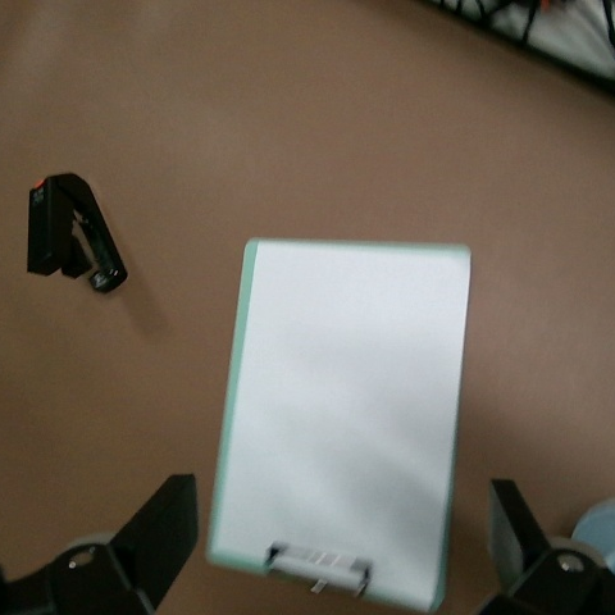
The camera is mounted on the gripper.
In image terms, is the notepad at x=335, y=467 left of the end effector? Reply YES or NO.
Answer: YES
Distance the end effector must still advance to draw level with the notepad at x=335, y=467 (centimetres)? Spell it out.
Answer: twenty-seven centimetres
